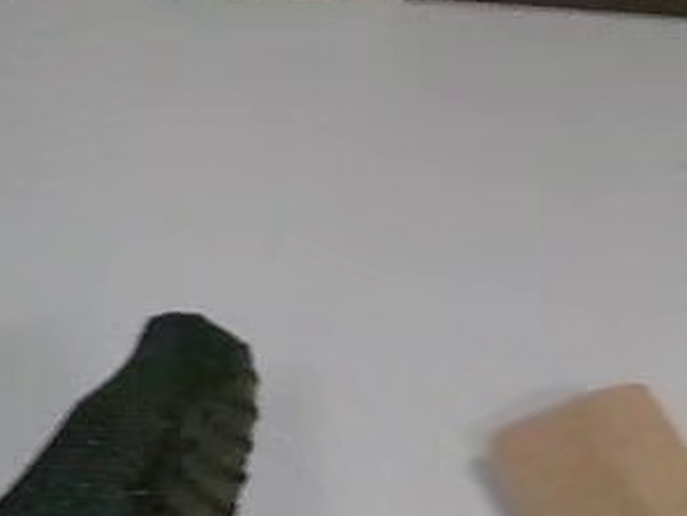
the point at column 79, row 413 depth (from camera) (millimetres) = 82
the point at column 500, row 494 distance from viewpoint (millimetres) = 240
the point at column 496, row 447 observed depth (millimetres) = 245
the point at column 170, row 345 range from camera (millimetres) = 95
